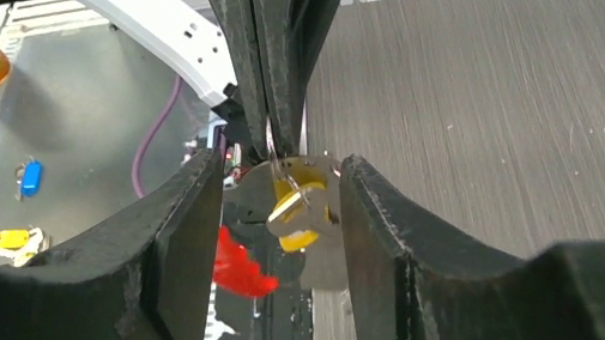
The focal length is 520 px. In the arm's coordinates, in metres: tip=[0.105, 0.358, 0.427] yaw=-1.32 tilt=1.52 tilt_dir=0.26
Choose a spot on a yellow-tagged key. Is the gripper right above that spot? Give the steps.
Yellow-tagged key: at (296, 208)
Where the gripper would land: (294, 203)
Gap right in the picture ≈ 0.001 m
Gap up in the picture ≈ -0.001 m
Picture right, in the arm's axes = (cos(yaw), sin(yaw)) = (cos(-1.32), sin(-1.32)) = (0.248, -0.969)
Picture up, in the arm's axes = (-sin(yaw), cos(yaw)) = (0.969, 0.248)
Move = gap right × picture right + gap up × picture up = 0.001 × (0.248, -0.969) + (-0.001) × (0.969, 0.248) = (-0.001, -0.001) m
Target = tip + move = (0.105, 0.358) + (-0.001, -0.001) = (0.104, 0.357) m
Distance to move = √((-0.001)² + (-0.001)²) = 0.001 m
Lined up (within 0.02 m)? 0.001 < 0.02, so yes
